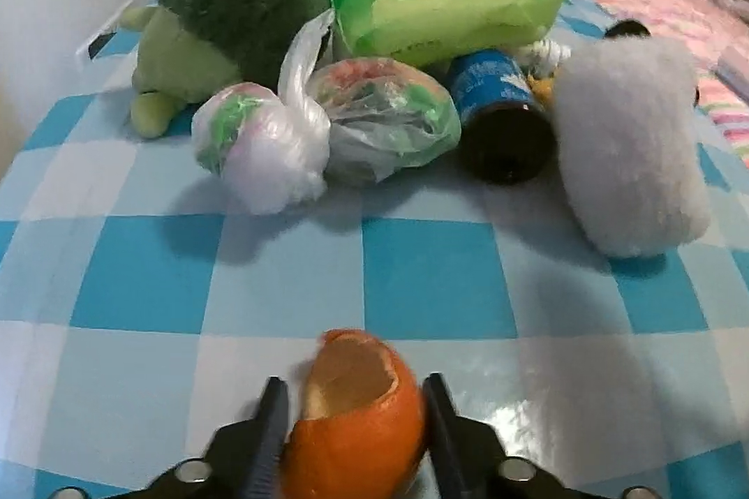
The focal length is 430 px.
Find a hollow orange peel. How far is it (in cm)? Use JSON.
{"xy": [357, 460], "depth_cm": 9.6}
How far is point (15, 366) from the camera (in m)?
0.130
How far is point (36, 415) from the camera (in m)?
0.122
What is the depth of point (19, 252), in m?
0.158
